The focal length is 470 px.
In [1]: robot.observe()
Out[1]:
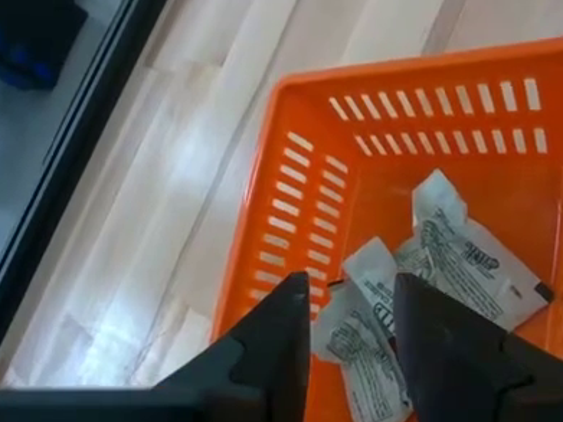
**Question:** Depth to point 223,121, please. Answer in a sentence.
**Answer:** The picture puts point 223,121 at a depth of 28.0 cm.

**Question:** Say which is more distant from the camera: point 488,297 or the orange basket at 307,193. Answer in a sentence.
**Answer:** Of point 488,297 and the orange basket at 307,193, the more distant from the viewpoint is the orange basket at 307,193.

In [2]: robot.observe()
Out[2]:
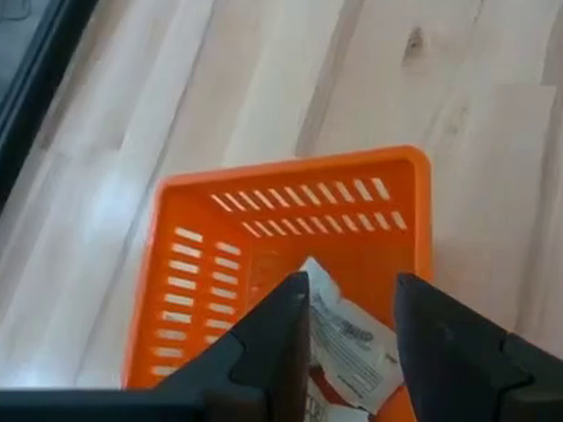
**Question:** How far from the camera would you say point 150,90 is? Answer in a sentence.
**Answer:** Point 150,90 has a depth from the camera of 31.2 cm.

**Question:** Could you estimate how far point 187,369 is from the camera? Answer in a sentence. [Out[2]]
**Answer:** The camera is separated from point 187,369 by 6.4 cm.

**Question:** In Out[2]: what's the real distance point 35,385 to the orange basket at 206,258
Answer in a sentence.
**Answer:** Between point 35,385 and the orange basket at 206,258, the distance is 15.2 cm.

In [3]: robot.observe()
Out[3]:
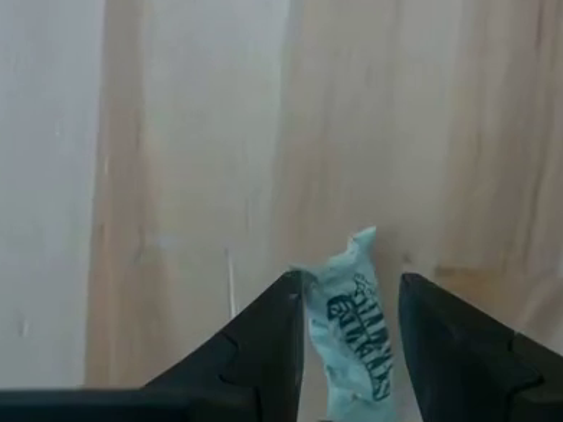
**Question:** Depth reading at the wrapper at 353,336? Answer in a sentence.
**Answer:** The distance from the camera to the wrapper at 353,336 comes out to 11.3 cm.

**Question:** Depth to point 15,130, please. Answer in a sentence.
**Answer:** The scene depth at point 15,130 is 12.3 cm.

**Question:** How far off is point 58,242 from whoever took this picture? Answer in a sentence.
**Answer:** The distance from the camera to point 58,242 is 12.5 cm.

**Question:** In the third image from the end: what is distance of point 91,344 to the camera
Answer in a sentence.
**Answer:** The depth of point 91,344 is 28.7 cm.

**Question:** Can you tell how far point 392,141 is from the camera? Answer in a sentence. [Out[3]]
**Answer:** By my estimate, point 392,141 is 11.9 cm from the camera.

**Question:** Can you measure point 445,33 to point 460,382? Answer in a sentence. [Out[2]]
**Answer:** A string stretched from point 445,33 to point 460,382 would measure 19.4 cm.

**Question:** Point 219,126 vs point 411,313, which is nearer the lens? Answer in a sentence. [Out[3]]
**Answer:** Checking point 219,126 against point 411,313, the one with less depth is point 411,313.

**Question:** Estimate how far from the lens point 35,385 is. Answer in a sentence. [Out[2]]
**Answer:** Point 35,385 has a depth from the camera of 27.7 cm.

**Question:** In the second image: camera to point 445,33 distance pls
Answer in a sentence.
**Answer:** Point 445,33 appears at a camera distance of 21.9 cm.

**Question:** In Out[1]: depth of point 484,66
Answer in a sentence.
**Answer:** The camera is separated from point 484,66 by 13.6 cm.

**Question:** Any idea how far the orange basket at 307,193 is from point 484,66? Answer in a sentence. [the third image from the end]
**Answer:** A straight line from the orange basket at 307,193 to point 484,66 would be 8.2 cm long.

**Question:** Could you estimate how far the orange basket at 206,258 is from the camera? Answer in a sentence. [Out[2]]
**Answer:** The distance from the camera to the orange basket at 206,258 is 20.8 cm.

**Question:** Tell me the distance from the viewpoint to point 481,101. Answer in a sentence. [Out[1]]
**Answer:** From where the picture was taken, point 481,101 is about 15.0 cm away.

